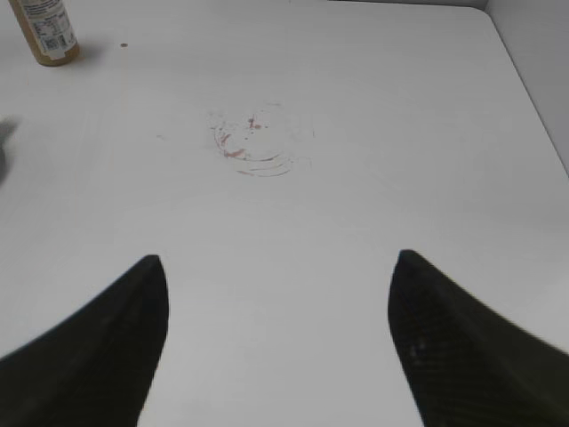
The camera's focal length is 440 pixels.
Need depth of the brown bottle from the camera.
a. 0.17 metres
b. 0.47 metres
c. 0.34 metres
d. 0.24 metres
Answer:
b. 0.47 metres
